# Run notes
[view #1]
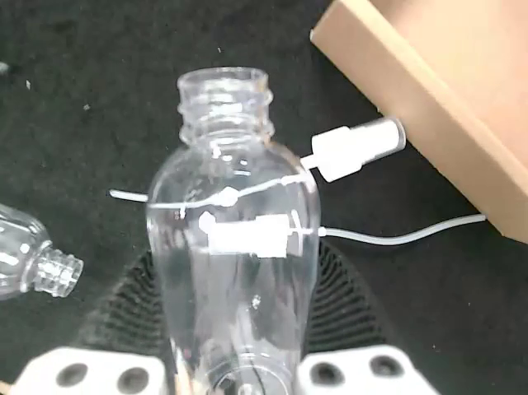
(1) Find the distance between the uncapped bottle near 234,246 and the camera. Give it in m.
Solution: 0.096 metres
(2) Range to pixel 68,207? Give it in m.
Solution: 0.190 metres
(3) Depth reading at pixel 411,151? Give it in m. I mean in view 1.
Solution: 0.200 metres
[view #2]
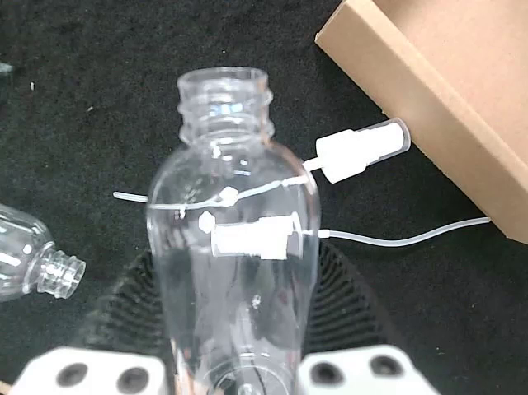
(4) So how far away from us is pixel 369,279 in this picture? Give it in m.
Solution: 0.205 metres
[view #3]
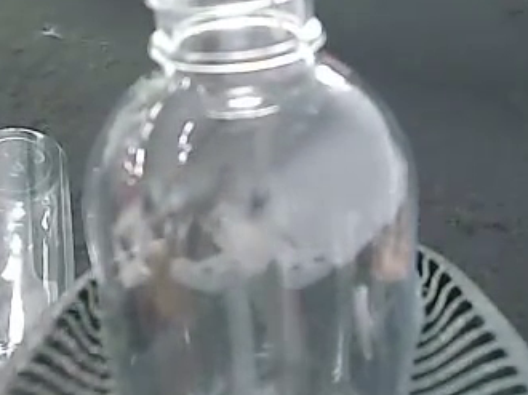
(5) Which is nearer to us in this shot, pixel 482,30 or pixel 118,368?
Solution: pixel 118,368
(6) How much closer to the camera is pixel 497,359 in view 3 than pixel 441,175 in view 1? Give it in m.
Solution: 0.084 metres
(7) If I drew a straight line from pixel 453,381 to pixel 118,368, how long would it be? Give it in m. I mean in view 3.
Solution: 0.056 metres
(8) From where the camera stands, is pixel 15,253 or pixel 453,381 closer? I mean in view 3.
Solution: pixel 453,381
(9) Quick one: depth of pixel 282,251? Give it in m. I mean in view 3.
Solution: 0.119 metres
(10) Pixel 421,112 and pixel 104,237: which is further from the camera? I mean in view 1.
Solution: pixel 104,237
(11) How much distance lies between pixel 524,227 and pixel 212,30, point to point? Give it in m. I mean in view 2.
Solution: 0.180 metres
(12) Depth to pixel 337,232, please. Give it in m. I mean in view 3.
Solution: 0.121 metres
